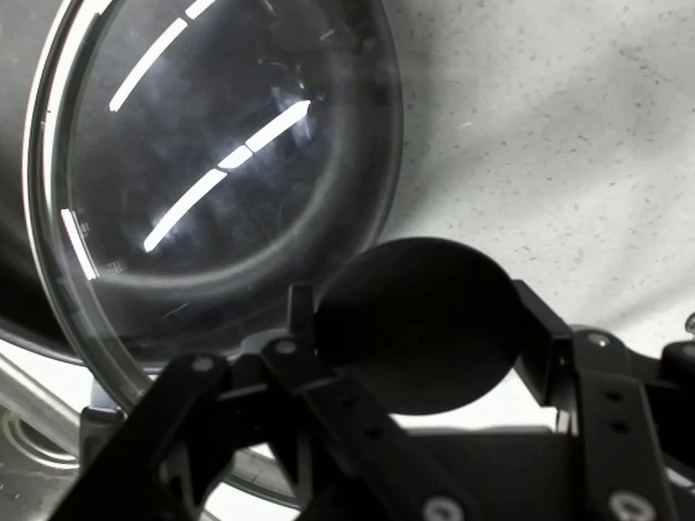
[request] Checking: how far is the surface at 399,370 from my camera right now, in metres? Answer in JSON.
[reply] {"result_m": 0.147}
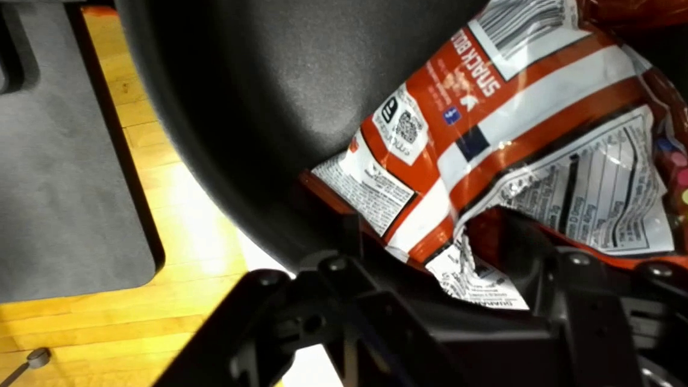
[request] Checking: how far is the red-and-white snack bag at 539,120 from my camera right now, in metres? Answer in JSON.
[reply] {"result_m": 0.140}
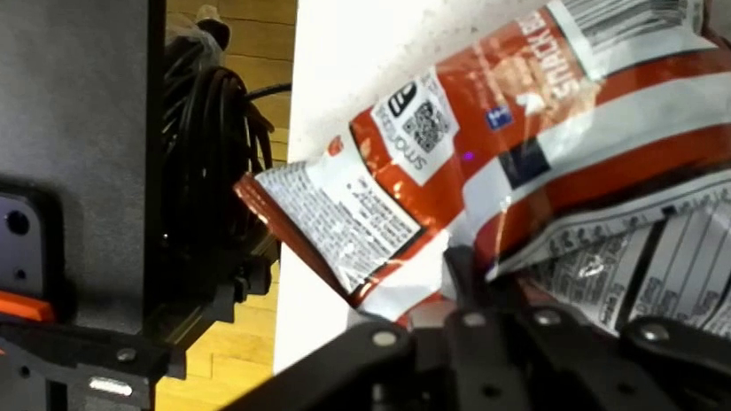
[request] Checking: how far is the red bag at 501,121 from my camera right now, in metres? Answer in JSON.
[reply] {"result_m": 0.160}
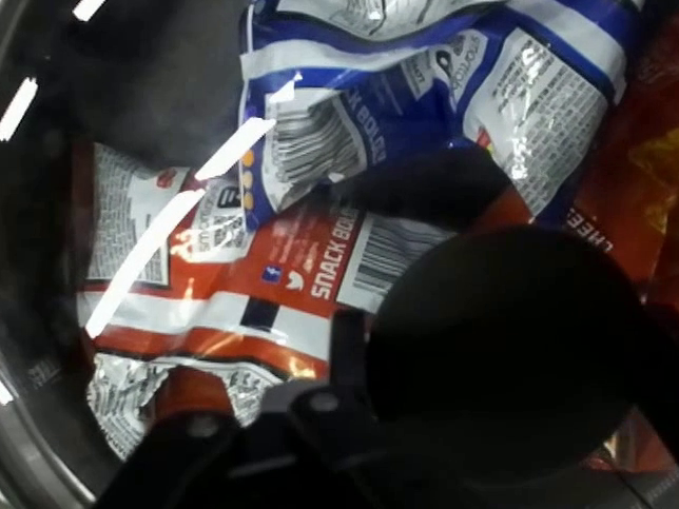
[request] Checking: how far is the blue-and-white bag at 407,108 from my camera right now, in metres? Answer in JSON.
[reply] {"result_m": 0.213}
